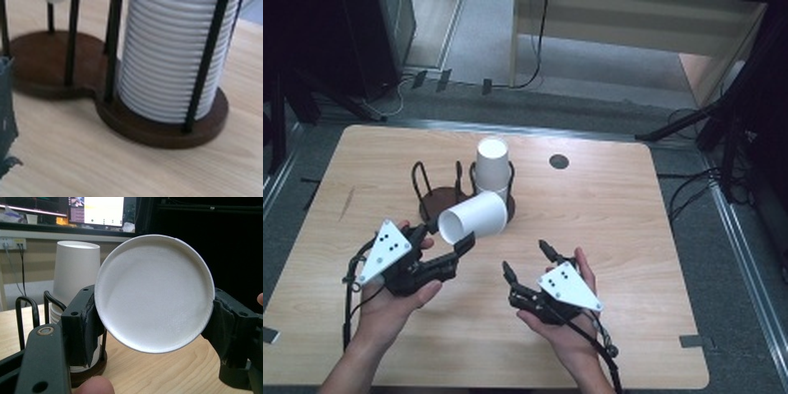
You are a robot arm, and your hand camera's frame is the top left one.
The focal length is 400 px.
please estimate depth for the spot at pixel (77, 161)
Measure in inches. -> approx. 10.5 in
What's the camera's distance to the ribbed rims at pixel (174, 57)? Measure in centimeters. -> approx. 26.3 cm
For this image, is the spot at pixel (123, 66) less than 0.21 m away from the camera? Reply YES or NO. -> NO
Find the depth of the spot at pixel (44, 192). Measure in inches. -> approx. 9.5 in
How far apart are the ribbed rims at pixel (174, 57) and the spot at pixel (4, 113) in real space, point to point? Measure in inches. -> approx. 7.4 in
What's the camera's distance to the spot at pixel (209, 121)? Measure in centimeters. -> approx. 30.2 cm
